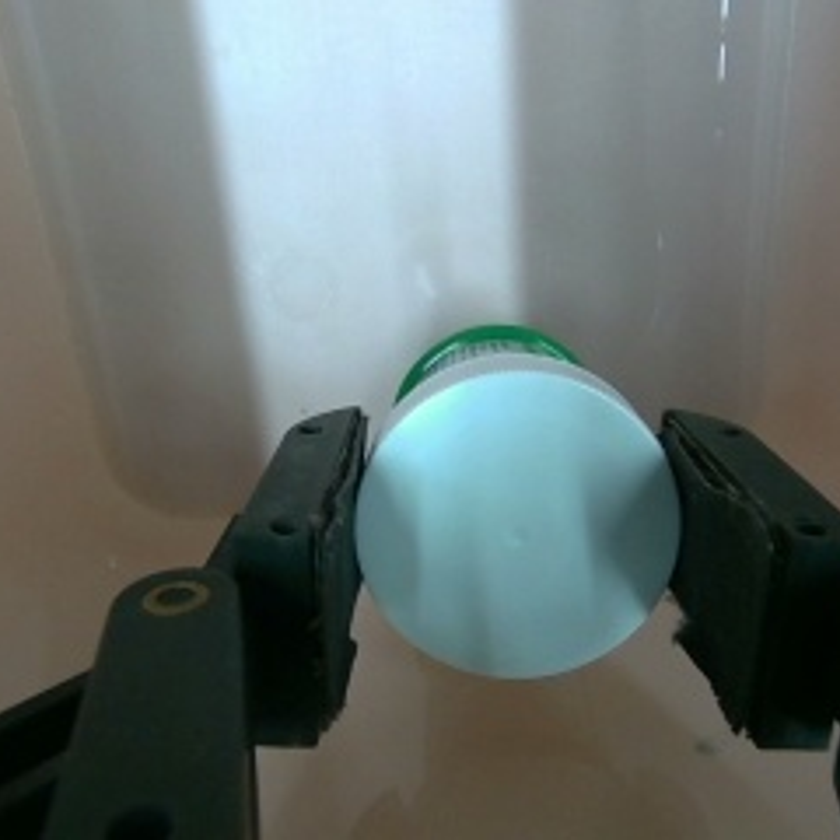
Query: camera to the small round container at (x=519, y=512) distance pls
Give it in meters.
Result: 0.075
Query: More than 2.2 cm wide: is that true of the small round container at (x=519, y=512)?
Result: yes
